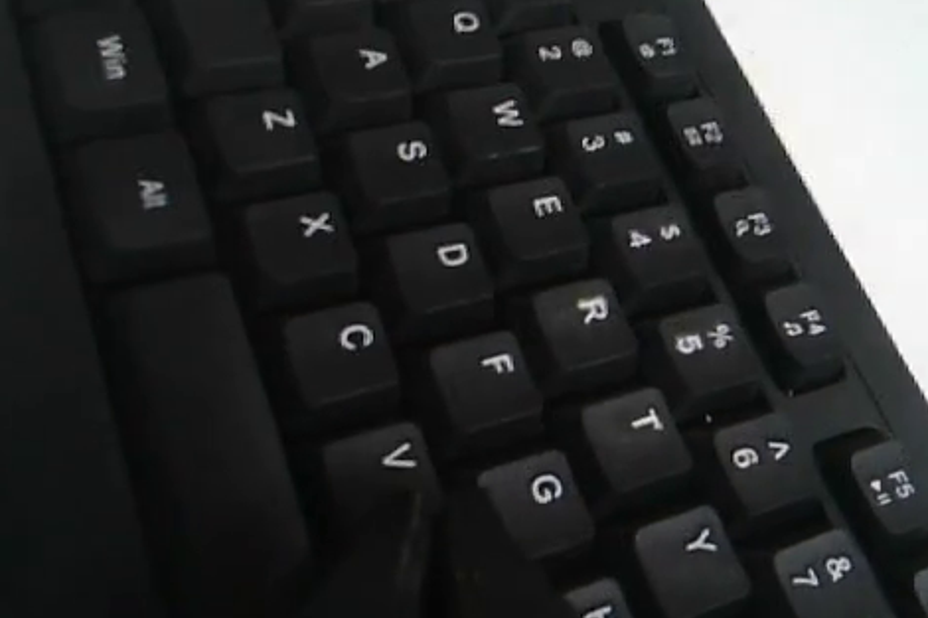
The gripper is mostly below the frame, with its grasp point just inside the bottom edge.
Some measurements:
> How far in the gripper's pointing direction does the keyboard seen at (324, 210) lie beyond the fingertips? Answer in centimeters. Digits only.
4.3
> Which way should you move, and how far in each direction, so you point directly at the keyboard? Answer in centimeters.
1.6 to the left, then 4.1 up
